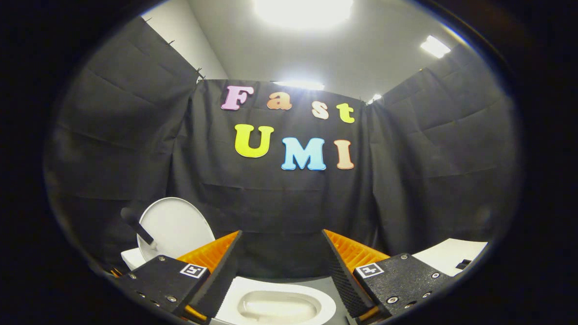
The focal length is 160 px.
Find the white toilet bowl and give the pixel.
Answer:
(277, 305)

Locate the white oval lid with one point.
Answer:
[175,225]

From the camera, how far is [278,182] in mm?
1219

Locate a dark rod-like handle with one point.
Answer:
(136, 223)

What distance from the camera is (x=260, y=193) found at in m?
1.16

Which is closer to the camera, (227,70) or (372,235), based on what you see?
(372,235)

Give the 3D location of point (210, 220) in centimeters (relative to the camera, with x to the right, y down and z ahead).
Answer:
(-58.4, 49.1, 100.3)

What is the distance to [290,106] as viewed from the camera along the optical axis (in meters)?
1.51

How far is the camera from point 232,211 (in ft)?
3.52

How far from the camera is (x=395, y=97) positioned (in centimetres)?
116.0

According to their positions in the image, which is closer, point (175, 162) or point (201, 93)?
point (175, 162)

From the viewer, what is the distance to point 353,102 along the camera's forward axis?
1.68 metres

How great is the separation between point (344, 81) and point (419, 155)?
8.979 ft

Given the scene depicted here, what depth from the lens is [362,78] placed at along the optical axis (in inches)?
102.18

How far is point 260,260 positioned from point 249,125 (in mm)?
1294

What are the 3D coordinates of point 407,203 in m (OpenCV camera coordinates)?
(0.843, 0.328, 0.868)

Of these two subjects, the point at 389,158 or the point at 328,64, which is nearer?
the point at 389,158

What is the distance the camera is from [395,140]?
3.719ft

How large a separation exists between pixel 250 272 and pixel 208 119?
1503 millimetres

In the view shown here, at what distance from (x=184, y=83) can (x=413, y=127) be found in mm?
2121

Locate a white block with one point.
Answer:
(131, 259)
